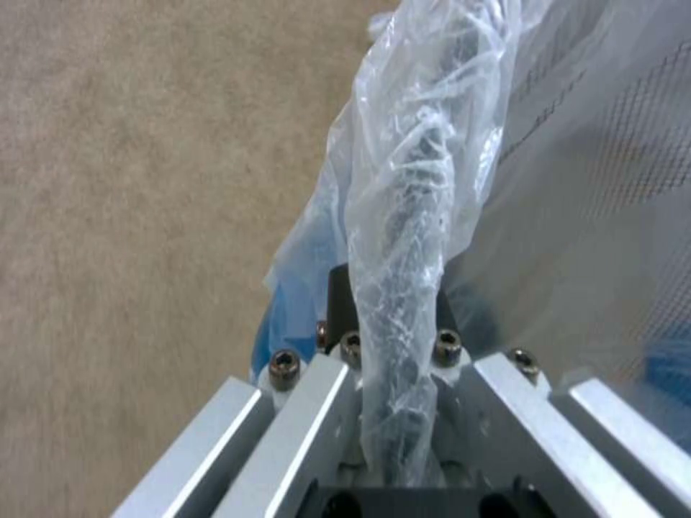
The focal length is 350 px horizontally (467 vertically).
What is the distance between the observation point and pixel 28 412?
365 mm

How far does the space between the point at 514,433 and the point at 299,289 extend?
0.392 ft

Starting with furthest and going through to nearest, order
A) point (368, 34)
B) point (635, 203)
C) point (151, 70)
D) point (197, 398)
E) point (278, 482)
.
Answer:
point (368, 34), point (151, 70), point (197, 398), point (635, 203), point (278, 482)

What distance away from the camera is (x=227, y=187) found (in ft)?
1.713

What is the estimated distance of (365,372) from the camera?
0.326 ft

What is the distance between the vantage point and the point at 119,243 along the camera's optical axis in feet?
1.482

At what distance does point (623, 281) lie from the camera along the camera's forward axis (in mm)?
203

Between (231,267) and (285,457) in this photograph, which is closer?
(285,457)

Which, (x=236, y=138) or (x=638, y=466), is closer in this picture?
(x=638, y=466)

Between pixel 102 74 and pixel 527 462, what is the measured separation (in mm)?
674

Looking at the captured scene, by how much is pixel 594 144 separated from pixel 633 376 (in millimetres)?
105

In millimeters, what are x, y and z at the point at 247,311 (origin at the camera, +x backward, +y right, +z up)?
(-463, -132, -50)

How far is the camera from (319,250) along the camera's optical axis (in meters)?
0.170

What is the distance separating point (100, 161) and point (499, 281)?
1.722ft

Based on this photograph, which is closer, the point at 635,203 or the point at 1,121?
the point at 635,203

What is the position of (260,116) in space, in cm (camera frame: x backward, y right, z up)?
(-58.9, -14.6, 18.3)

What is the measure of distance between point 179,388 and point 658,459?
1.431ft

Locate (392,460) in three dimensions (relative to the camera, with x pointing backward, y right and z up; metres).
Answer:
(-0.098, 0.013, -0.042)

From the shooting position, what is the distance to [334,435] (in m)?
0.085

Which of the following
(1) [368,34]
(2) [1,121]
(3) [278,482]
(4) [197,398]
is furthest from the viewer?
(1) [368,34]

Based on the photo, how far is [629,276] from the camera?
0.200m

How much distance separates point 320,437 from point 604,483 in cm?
5.3

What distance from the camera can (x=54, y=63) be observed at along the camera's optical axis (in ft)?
1.724
